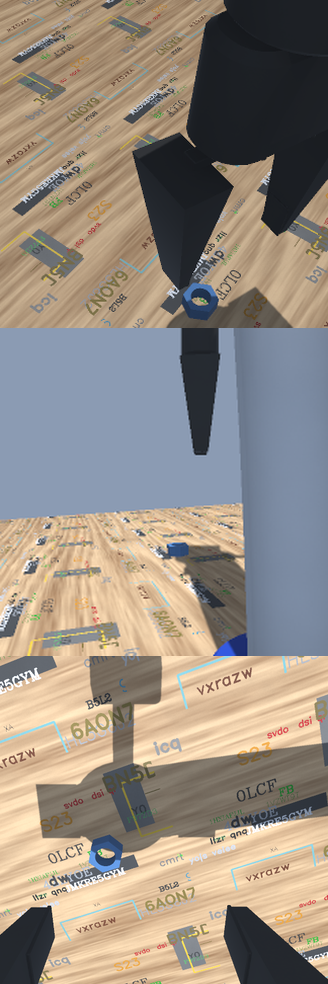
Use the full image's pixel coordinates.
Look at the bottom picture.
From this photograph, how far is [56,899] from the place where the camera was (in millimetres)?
277

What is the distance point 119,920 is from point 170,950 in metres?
0.063

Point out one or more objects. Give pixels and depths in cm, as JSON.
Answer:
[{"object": "nut", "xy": [103, 861], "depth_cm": 25.9}]

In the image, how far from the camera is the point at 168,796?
9.83 inches

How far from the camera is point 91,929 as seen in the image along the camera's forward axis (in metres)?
0.293

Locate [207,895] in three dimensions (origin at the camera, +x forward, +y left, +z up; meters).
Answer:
(0.290, -0.040, -0.071)

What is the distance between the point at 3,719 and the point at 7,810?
71mm

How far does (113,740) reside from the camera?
0.229 metres

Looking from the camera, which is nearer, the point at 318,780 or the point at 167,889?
the point at 318,780

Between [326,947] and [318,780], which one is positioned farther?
[326,947]

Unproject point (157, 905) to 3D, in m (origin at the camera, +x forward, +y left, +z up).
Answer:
(0.289, 0.006, -0.080)

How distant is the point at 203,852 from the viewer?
0.272m

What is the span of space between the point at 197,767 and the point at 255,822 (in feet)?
0.234

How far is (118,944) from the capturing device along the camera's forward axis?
0.303 m

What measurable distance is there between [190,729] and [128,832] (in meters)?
0.097

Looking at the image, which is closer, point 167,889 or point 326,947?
point 167,889

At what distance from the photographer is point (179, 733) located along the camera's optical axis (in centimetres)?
23.2

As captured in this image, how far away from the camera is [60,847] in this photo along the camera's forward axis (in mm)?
258
